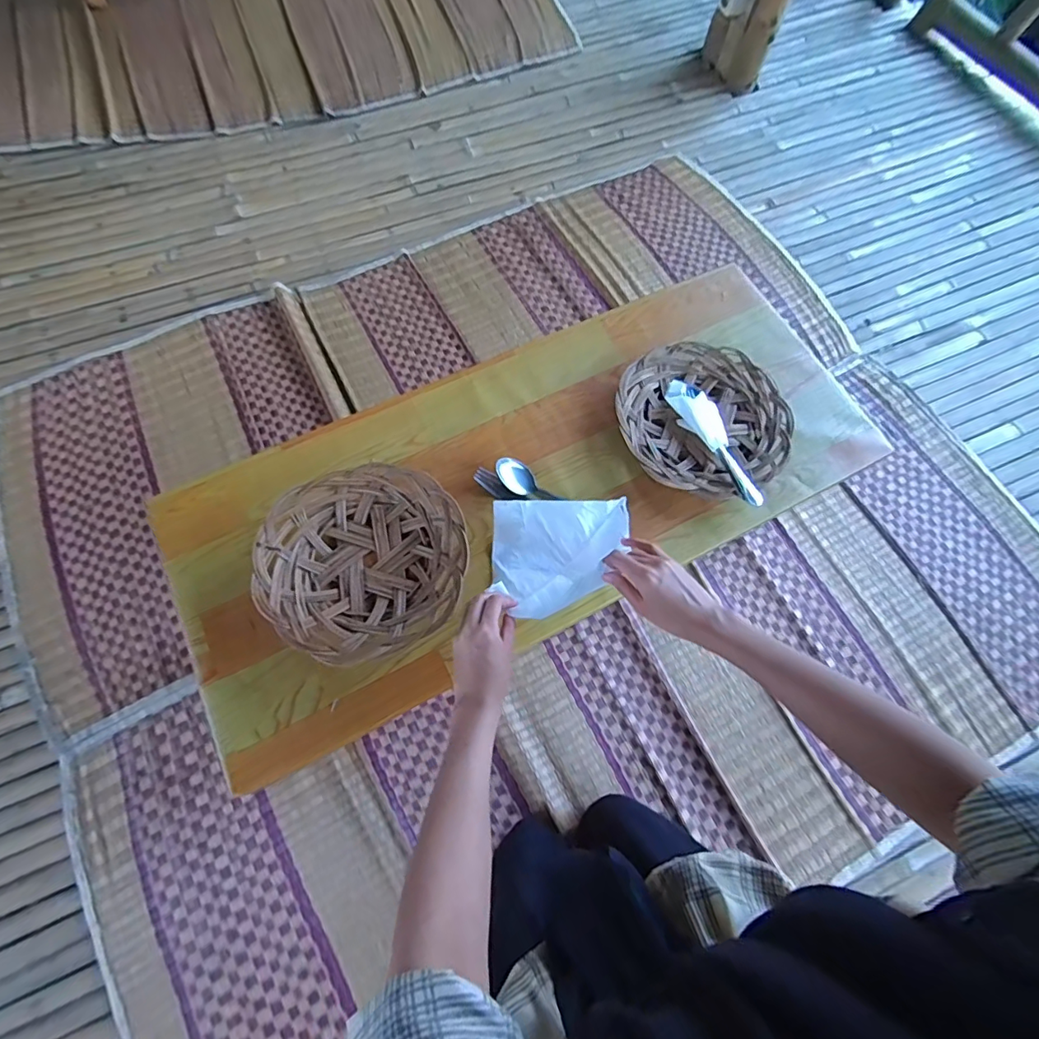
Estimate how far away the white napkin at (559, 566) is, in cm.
60.6
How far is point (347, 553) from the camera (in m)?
0.583
